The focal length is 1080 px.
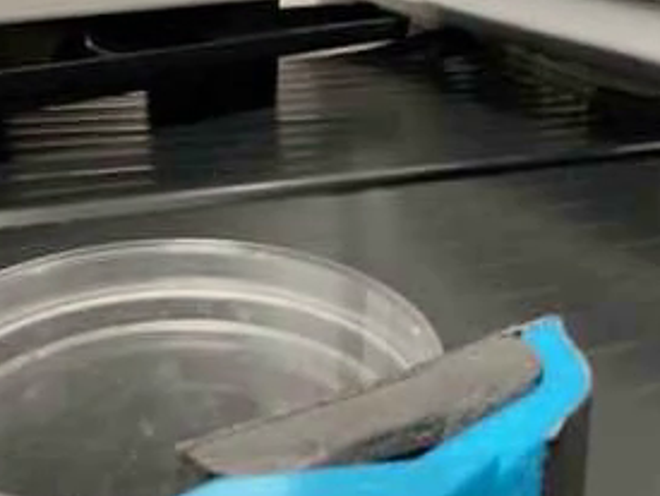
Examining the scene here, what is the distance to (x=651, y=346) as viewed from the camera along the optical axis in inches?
9.67

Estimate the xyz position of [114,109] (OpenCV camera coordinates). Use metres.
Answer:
(-0.079, -0.051, 0.402)

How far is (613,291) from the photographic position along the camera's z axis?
273mm

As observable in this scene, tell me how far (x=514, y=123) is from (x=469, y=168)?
6.1cm

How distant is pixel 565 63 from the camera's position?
0.472 meters

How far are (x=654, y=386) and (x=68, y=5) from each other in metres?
0.225

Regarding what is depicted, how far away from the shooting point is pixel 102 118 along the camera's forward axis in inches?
15.35

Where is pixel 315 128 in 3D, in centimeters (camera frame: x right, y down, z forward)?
(-0.5, -4.4, 39.3)

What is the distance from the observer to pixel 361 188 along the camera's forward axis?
0.335m

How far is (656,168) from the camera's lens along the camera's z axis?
0.367 meters

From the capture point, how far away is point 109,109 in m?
0.402

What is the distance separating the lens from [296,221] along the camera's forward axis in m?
0.305

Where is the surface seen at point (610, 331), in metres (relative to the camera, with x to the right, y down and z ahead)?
(0.066, 0.020, 0.252)

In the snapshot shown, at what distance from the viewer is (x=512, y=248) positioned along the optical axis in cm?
29.7
